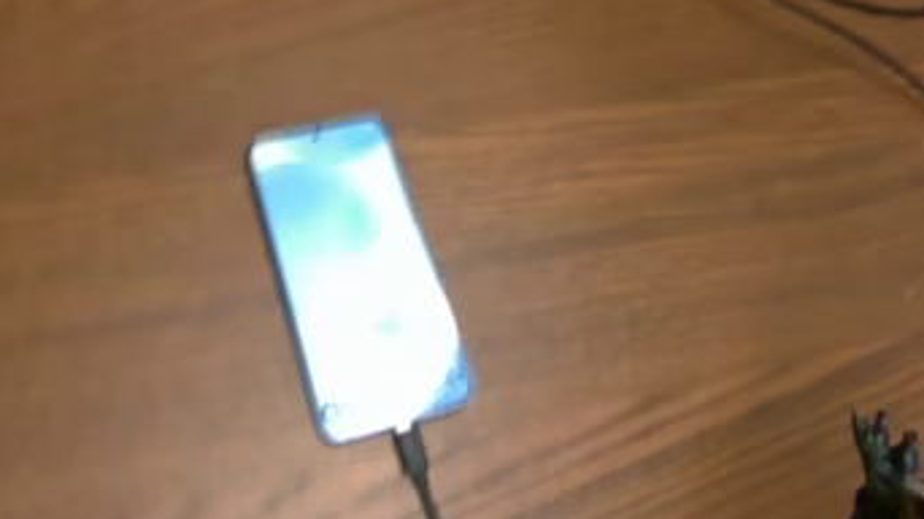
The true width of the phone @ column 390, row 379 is 0.075 meters.
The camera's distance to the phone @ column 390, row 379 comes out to 0.416 meters.
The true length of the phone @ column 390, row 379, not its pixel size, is 0.159 meters.
